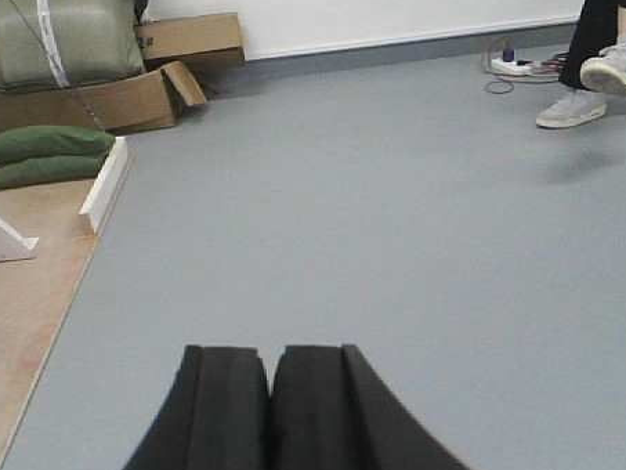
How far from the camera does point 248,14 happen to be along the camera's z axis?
10.677 ft

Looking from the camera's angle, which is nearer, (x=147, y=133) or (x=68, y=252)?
(x=68, y=252)

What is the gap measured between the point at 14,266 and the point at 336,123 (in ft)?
4.513

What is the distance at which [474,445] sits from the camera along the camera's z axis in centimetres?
127.9

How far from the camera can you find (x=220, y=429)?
107mm

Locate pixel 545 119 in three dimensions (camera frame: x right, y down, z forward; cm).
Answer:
(84.3, -42.3, 255.7)

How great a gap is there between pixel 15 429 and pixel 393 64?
2.580m

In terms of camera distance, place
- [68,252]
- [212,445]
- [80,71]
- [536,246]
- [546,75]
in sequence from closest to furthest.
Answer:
[212,445] → [536,246] → [68,252] → [80,71] → [546,75]

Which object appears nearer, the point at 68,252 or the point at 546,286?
the point at 546,286

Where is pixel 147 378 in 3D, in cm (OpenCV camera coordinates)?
(-36.6, 31.7, 151.0)

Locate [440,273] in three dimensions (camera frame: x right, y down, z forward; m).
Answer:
(0.324, 0.097, 1.784)

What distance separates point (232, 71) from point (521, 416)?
2.483 meters

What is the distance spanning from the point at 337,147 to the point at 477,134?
50.8 centimetres

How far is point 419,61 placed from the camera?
339.8 cm

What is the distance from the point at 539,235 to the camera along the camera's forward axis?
1.904 metres

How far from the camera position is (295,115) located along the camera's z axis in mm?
2906

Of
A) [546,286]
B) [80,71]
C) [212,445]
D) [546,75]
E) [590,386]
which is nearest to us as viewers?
[212,445]

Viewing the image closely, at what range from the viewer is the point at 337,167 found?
2405 mm

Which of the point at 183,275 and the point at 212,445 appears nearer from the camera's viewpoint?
the point at 212,445

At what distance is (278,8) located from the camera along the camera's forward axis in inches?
127.89

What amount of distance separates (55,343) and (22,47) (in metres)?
1.545

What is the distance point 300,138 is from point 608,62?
1.099 m

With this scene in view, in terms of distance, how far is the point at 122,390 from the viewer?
148.0cm
